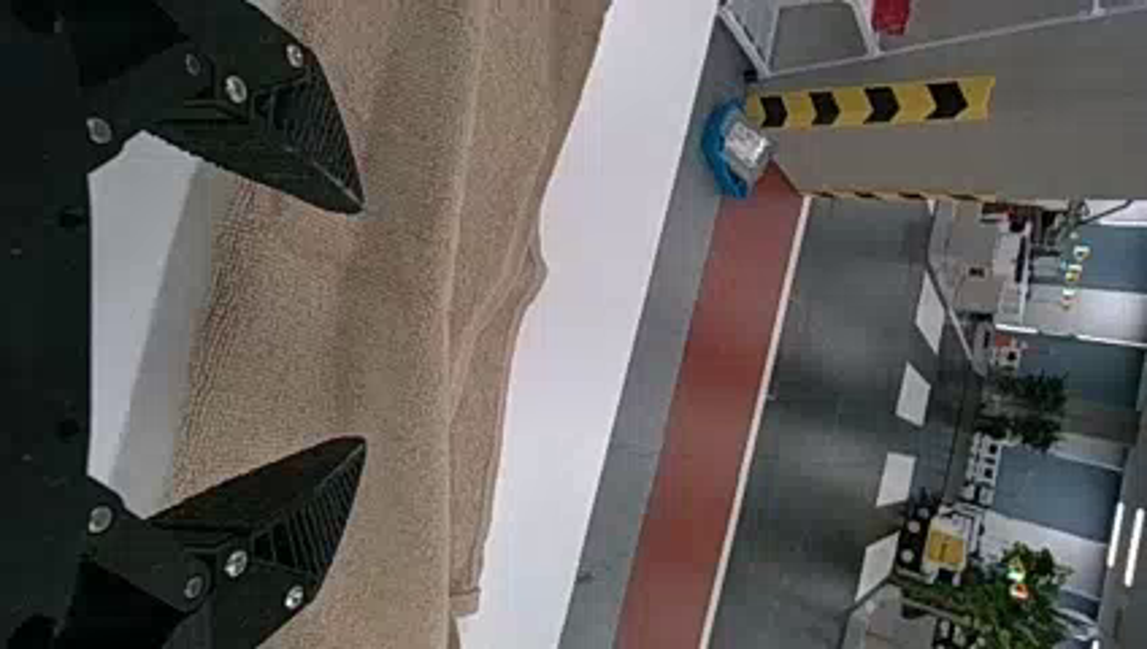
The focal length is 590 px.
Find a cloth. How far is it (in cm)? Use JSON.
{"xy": [363, 309], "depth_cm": 25.1}
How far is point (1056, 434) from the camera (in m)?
12.128
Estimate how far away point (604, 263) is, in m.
0.400
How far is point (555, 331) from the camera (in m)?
0.372
